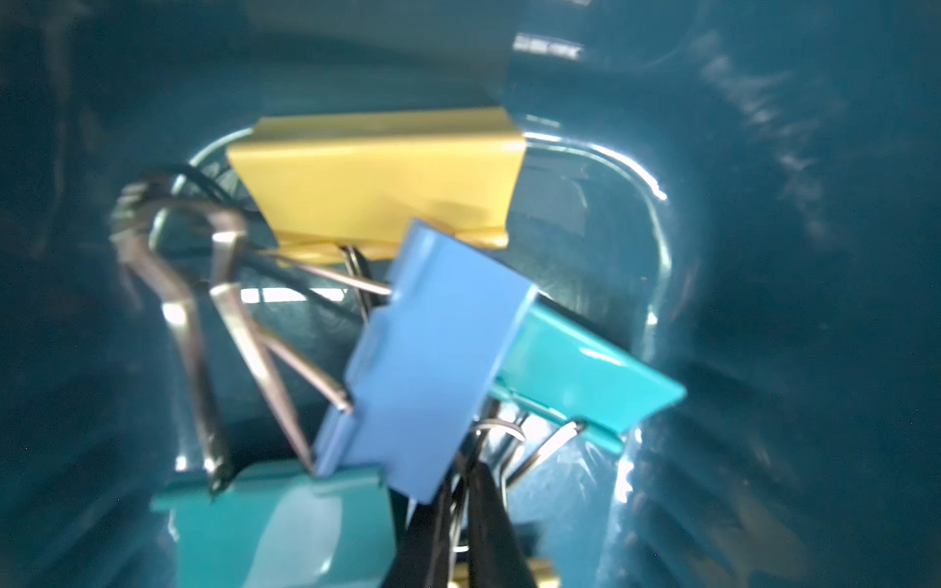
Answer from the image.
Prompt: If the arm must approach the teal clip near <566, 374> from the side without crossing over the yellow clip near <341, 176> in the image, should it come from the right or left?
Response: right

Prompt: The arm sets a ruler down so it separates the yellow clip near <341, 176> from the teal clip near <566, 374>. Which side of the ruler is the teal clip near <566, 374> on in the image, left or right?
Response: right

